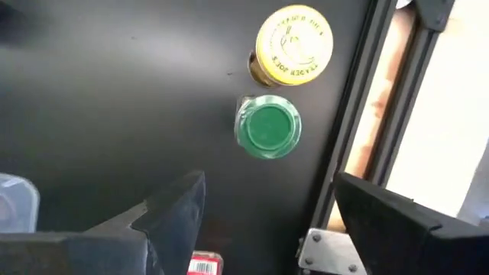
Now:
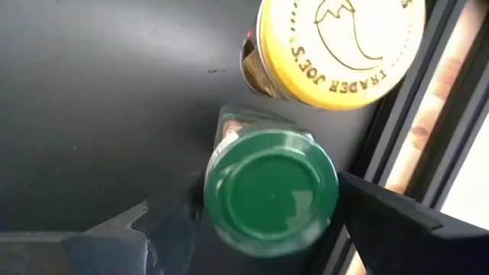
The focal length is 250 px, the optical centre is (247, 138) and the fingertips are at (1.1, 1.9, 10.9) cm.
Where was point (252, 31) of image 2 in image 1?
[254, 49]
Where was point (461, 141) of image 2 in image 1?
[405, 109]
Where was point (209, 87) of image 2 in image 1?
[228, 85]
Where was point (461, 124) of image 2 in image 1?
[402, 96]
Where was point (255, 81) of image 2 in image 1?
[258, 77]
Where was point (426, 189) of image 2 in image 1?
[382, 148]
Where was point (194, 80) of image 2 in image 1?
[218, 81]
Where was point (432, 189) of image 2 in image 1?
[386, 147]
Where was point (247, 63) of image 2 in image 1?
[252, 66]
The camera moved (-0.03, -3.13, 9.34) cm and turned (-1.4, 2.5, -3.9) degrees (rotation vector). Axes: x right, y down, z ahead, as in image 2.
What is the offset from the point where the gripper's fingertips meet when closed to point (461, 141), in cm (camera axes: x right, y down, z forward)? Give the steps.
Same point in image 1: (405, 109)
Lens distortion: small
Without the rotation = (405, 109) rotated by (1.4, -2.5, 3.9) degrees = (392, 114)
Parallax in x = 392 - 461 = -69 px
Pixels from centre = 392 - 247 = 145 px
Depth = (focal length * move right - pixels from centre * move ahead) / parallax = (250 * (-0.03) - 145 * 9.34) / (-69) = (-7.5 - 1354.3) / (-69) = -1361.8 / (-69) = 19.7 cm
Right of the camera: about 17.1 cm
Down from the camera: about 0.2 cm
Offset = (right, down, depth) - fingertips = (17.1, 0.2, 19.7) - (1.1, 1.9, 10.9) = (16.0, -1.7, 8.8) cm
Would the fingertips close on that exact spot? no
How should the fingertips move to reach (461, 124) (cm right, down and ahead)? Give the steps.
Same point in image 1: (402, 96)
Lens distortion: small
Without the rotation = (402, 96) rotated by (1.4, -2.5, 3.9) degrees = (390, 101)
Parallax in x = 390 - 461 = -71 px
Pixels from centre = 390 - 247 = 143 px
Depth = (focal length * move right - pixels from centre * move ahead) / parallax = (250 * (-0.03) - 143 * 9.34) / (-71) = (-7.5 - 1335.62) / (-71) = -1343.12 / (-71) = 18.9 cm
Right of the camera: about 16.4 cm
Down from the camera: about -1.1 cm
Offset = (right, down, depth) - fingertips = (16.4, -1.1, 18.9) - (1.1, 1.9, 10.9) = (15.3, -3.0, 8.0) cm
Would the fingertips close on that exact spot? no
